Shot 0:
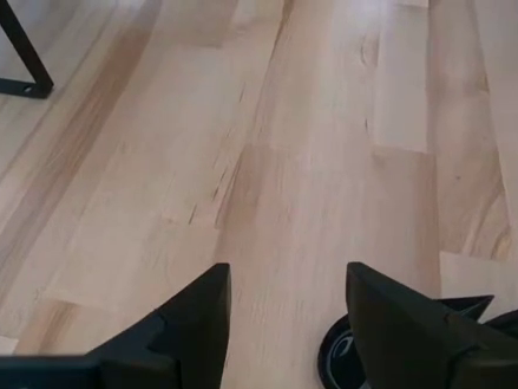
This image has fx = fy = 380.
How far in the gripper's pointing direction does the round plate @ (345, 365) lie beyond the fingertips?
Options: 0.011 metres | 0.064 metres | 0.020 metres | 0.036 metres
0.064 metres
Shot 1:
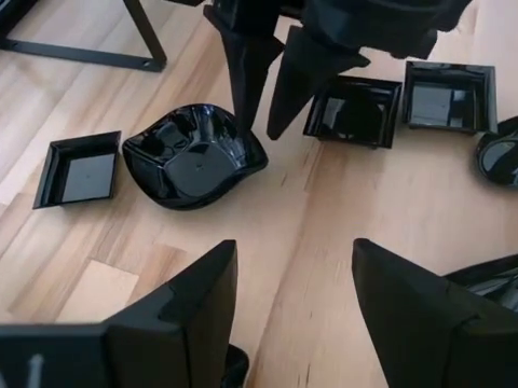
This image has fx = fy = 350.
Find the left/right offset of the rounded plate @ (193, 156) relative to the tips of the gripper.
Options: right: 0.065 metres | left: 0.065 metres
left: 0.065 metres
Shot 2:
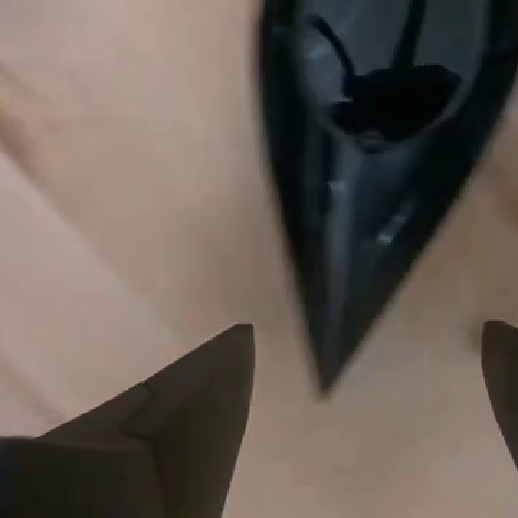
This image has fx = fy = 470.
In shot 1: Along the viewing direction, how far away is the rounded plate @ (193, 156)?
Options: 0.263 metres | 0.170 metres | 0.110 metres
0.263 metres
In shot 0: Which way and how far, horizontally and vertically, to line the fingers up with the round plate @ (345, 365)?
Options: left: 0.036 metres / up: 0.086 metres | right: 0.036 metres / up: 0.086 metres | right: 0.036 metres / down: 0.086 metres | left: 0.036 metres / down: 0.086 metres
right: 0.036 metres / down: 0.086 metres
